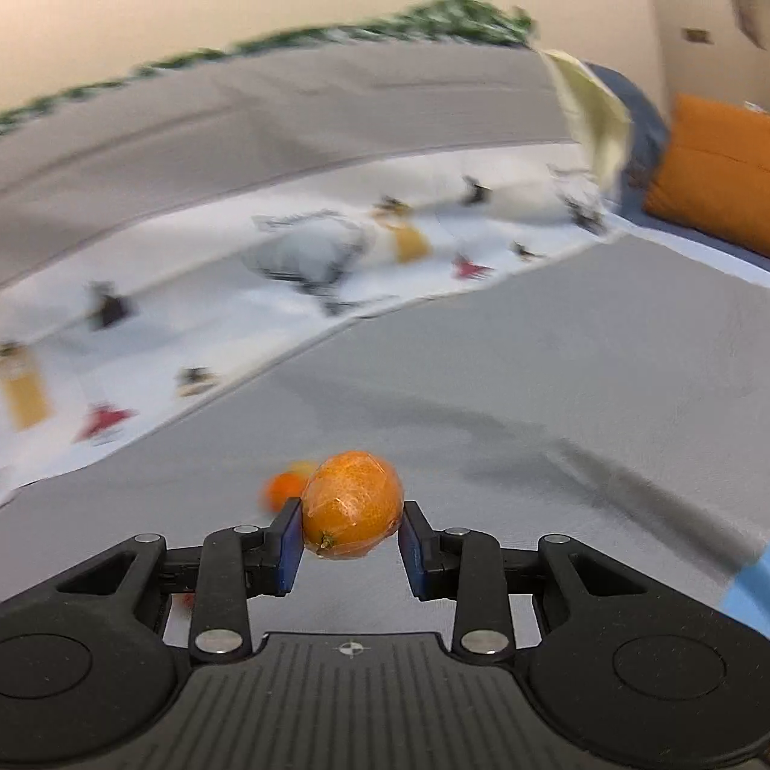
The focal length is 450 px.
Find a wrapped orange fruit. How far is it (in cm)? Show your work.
Position in the image: (353, 504)
Edge pixels: (302, 505), (403, 505)
Size in the image = 403 - 302 = 101 px
Actual size ~ 3.1 cm
Distance from the camera = focal length * actual size / size in the image = 450 * 3.1 / 101 = 13.8 cm
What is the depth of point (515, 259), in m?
0.755
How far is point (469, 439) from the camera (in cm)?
39.3
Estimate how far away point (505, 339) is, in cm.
52.7
